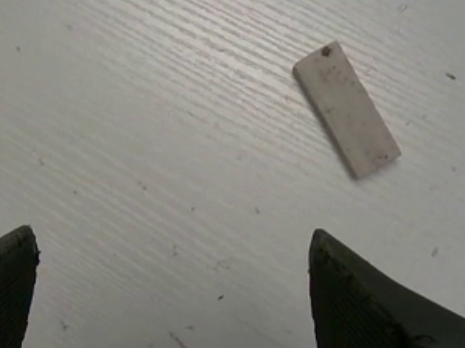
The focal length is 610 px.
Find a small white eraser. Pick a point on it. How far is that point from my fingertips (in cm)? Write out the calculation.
Where the fingertips would meet: pixel (170, 243), depth ≈ 14.9 cm
Small white eraser: pixel (336, 92), depth ≈ 24.7 cm
Ahead = object depth - fingertip depth = 24.7 - 14.9 = 9.8 cm
Right of the fingertips ≈ 6.3 cm
Down from the fingertips ≈ -5.0 cm
Straight-line distance = sqrt(ahead^2 + right^2 + down^2) = sqrt(9.8^2 + 6.3^2 + (-5.0)^2) = 12.7 cm
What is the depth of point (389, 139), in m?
0.245
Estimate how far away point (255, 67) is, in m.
0.261
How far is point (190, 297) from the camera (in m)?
0.261
